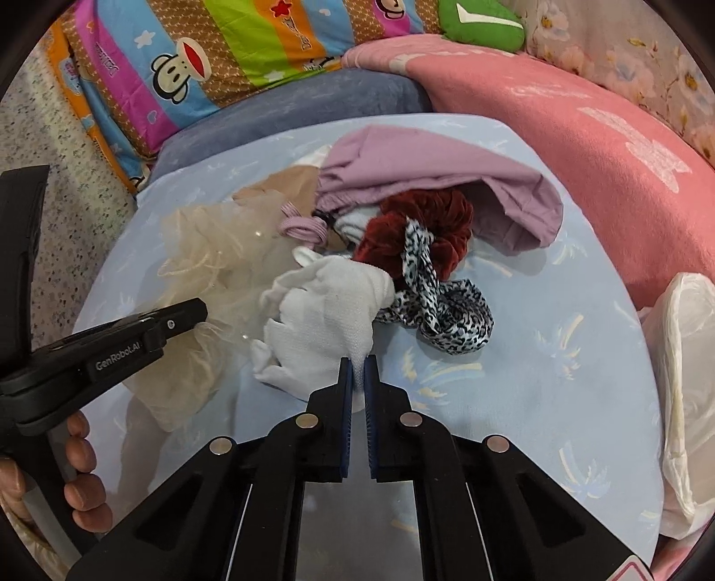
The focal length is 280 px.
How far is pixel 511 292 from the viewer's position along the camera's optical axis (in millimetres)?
170

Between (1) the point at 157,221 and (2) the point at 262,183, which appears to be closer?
(2) the point at 262,183

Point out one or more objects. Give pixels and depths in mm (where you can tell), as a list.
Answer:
- dark red scrunchie (425, 223): 151 mm
- pink blanket (581, 111)
- striped cartoon pillow (223, 58)
- white cloth (325, 308): 128 mm
- leopard-print scrunchie (447, 313): 133 mm
- white plastic bag (688, 380)

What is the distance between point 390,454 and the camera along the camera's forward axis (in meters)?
0.068

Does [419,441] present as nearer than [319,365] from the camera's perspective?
Yes

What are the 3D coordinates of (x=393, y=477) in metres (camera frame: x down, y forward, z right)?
(0.050, 0.066, 0.009)

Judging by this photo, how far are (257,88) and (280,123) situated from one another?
387 millimetres

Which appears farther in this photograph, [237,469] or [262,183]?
[262,183]

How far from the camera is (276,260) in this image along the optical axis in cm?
17.4

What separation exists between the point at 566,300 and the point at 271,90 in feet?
3.095

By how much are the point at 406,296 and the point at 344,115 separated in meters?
0.563

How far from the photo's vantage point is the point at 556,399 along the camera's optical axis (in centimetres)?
12.6

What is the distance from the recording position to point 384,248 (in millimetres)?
146

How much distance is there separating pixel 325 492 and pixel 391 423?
83mm

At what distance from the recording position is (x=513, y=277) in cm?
17.5

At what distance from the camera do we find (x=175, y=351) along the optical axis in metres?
0.141

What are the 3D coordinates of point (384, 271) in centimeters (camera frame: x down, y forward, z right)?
(-1.5, 13.5, 1.2)

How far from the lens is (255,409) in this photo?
6.08 inches
